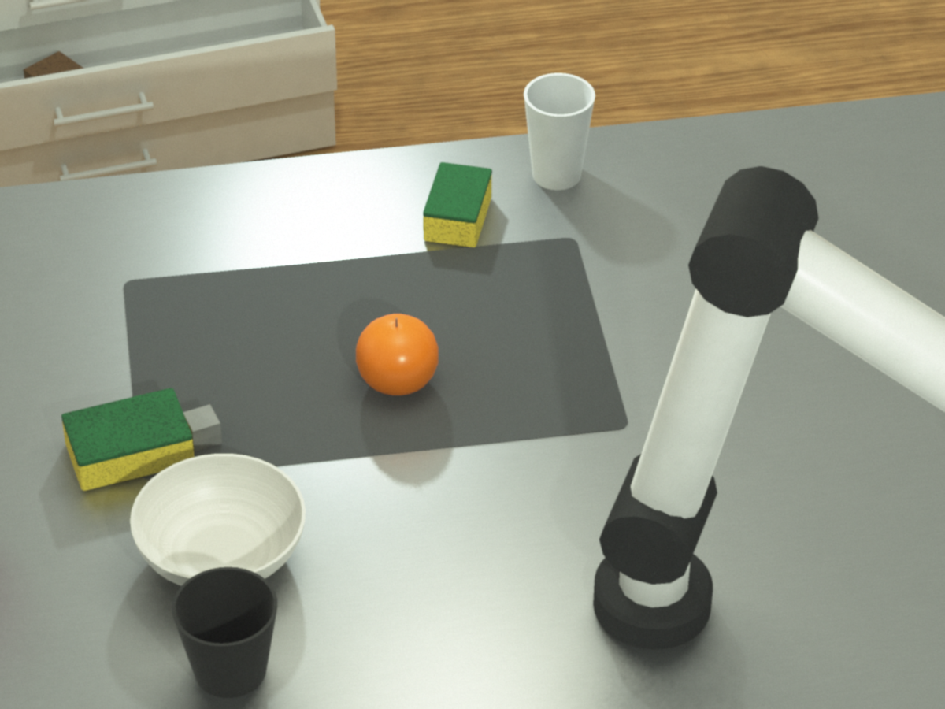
> Which lies at the greater depth: point column 551, row 108 or point column 51, row 569?
Looks like point column 551, row 108.
> what is distance of point column 261, row 487 to the camera
Use meters.
I'd estimate 2.41 m.
> Estimate how far from the lens point column 327, row 156 is. Use meters.
Point column 327, row 156 sits about 2.81 m away.
> Could you check if the bowl seen at column 217, row 517 is closer to the camera than 3 m? True or false?
True
> Depth reading at the block seen at column 204, row 427? Use meters.
Estimated at 2.46 m.
